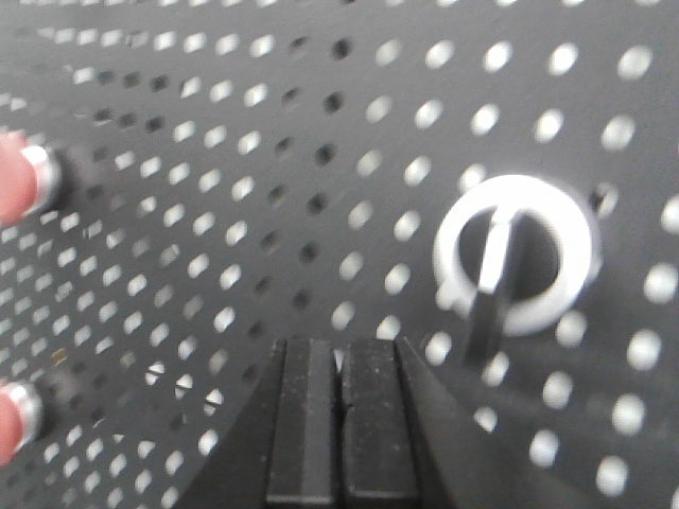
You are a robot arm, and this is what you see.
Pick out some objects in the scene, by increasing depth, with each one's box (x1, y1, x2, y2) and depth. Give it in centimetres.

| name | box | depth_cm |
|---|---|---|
| white ring | [433, 175, 600, 336] | 12.4 |
| black perforated pegboard | [0, 0, 679, 509] | 18.3 |
| white ring | [21, 145, 62, 216] | 23.6 |
| white ring | [0, 383, 43, 452] | 25.5 |

